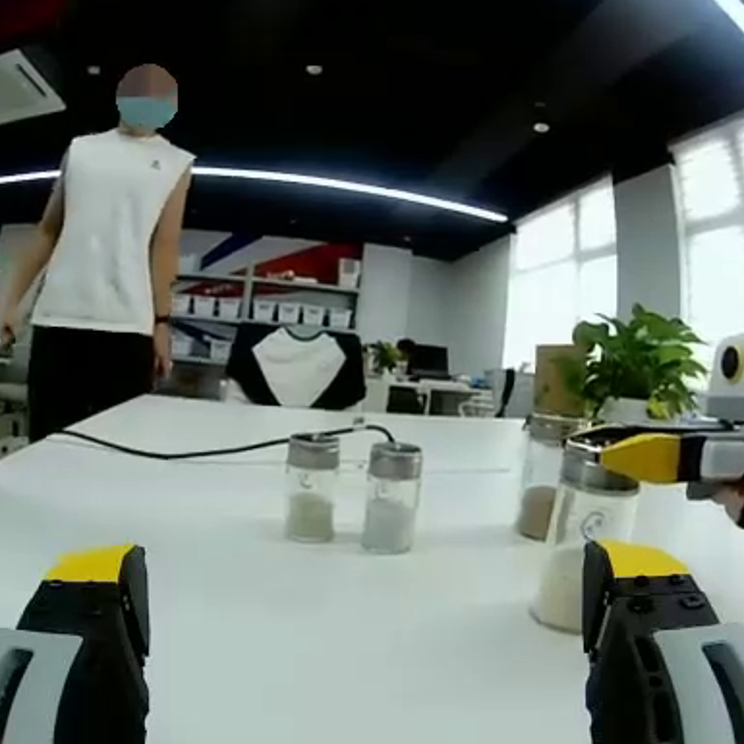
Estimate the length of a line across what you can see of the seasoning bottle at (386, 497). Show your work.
Physical span ~ 4.2 cm
Opposite edges: (367, 496), (417, 500)
Span in pixels = sqrt((417 - 367)**2 + (500 - 496)**2) = 50 px
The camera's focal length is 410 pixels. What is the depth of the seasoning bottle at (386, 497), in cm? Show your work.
Distance from the camera = focal length * physical span / span in pixels = 410 * 4.2 / 50 = 34.4 cm
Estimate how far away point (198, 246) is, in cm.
488.5
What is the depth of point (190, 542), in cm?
28.9
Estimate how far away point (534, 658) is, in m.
0.177
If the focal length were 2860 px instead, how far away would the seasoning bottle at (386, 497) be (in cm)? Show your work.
Distance from the camera = focal length * physical span / span in pixels = 2860 * 4.2 / 50 = 240.2 cm
